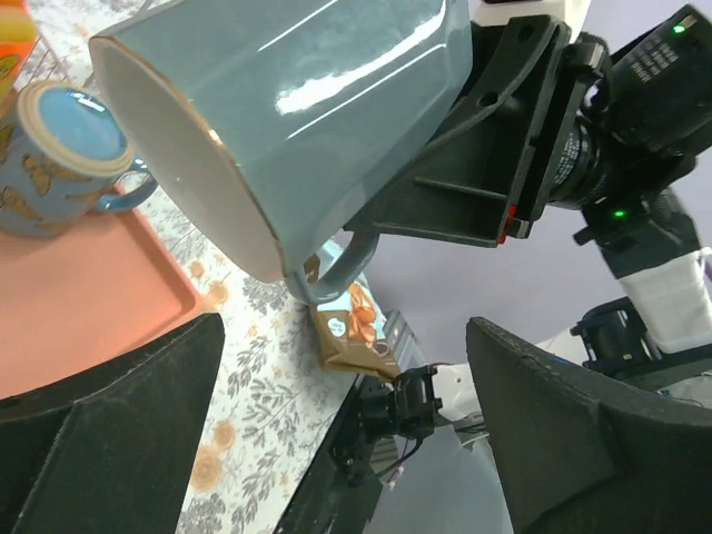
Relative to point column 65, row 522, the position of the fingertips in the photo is higher.
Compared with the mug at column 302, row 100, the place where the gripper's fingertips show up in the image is lower.
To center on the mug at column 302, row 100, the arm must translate left.
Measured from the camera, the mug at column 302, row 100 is 108 mm away.
